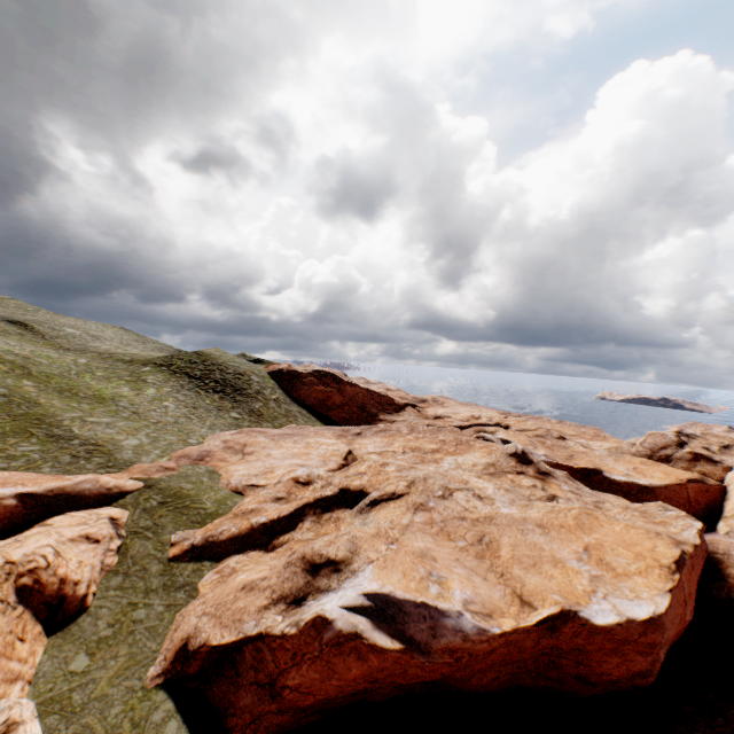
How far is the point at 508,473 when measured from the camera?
37625 millimetres

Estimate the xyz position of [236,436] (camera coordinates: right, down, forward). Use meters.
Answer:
(-13.50, 7.20, 38.06)

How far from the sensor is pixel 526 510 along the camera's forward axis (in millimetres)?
27188

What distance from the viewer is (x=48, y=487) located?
70.3ft

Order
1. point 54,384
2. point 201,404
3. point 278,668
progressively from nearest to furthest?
point 278,668 → point 54,384 → point 201,404

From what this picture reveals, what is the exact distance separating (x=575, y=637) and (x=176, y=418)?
38669mm

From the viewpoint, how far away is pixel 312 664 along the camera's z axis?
45.5ft

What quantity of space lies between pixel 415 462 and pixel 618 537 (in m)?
20.1

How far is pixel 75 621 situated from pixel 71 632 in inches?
22.2

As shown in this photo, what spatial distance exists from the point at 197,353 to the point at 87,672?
46549 mm

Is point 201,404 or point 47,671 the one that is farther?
point 201,404

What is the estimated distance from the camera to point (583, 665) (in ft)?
59.2

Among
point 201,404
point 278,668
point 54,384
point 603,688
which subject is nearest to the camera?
point 278,668

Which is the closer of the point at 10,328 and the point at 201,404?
the point at 201,404

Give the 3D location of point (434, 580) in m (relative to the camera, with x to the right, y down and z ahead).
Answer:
(3.21, 10.23, 17.55)

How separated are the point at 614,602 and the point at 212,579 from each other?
20849 mm

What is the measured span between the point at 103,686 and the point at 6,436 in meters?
21.5

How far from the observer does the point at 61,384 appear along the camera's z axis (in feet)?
123

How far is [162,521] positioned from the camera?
23.5 m

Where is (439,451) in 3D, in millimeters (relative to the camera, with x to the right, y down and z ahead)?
(8669, 10034, 43688)

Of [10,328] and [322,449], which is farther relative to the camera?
[10,328]

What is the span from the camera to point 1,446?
84.1 ft

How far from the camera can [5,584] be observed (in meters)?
15.5
